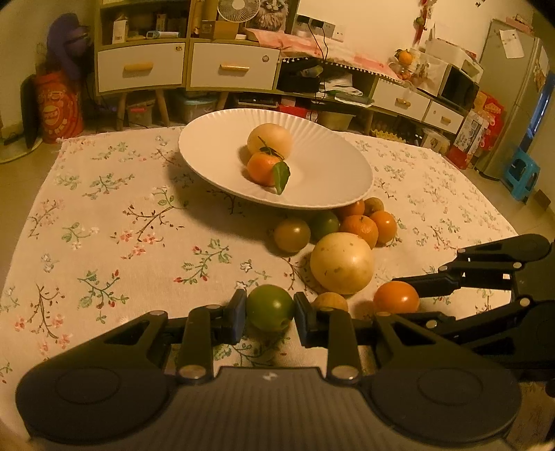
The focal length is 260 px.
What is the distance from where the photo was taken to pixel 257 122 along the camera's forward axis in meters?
0.32

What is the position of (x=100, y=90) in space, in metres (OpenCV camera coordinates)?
(-0.692, -0.605, 0.762)

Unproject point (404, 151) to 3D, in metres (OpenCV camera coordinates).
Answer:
(0.280, -0.177, 0.460)

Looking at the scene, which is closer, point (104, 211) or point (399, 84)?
point (104, 211)

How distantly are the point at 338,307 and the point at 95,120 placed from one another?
1.32 m

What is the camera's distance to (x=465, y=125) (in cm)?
138.7

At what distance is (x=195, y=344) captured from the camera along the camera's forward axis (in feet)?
0.24

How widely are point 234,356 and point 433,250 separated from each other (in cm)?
24.1

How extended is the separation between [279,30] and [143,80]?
72.7 centimetres

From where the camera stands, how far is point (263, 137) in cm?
26.2

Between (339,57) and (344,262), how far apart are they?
121.6 centimetres

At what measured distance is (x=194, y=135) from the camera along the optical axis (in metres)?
0.26

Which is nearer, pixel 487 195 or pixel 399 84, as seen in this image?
pixel 399 84

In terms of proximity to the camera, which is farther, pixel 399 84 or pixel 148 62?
pixel 399 84

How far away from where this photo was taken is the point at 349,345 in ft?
0.25

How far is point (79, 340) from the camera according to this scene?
0.12 meters

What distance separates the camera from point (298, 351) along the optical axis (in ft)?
0.51

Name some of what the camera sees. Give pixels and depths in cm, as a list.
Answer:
- counter [104,226]: 19.1 cm
- small round fruit [270,312]: 14.3 cm
- white plate [215,139]: 28.1 cm
